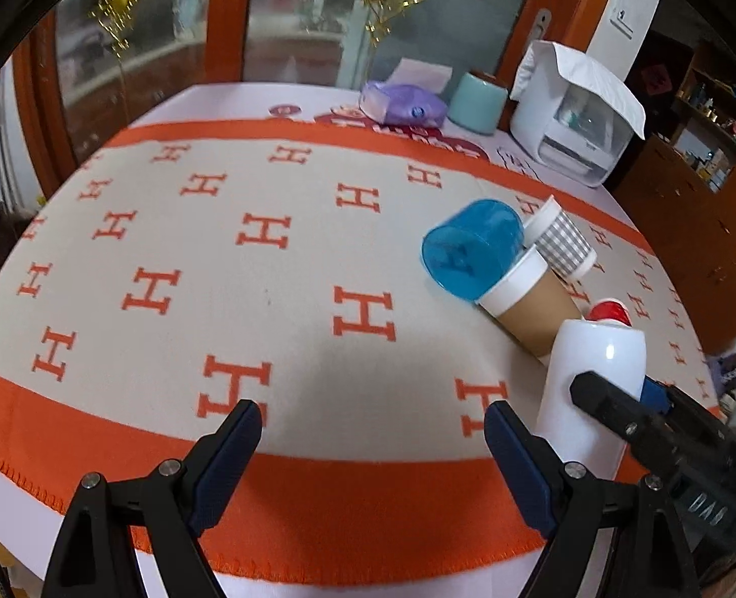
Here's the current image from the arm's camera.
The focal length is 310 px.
Prompt: Point column 445, row 62 and point column 154, row 479: which of them is farther from the lens?
Response: point column 445, row 62

Prompt: What is the distance between the camera and point column 309, row 130 (centimetres)? Just the number.
Response: 41.2

Prompt: Depth to point column 611, row 349, please. Answer in centimetres. Just the number.
Response: 11.8

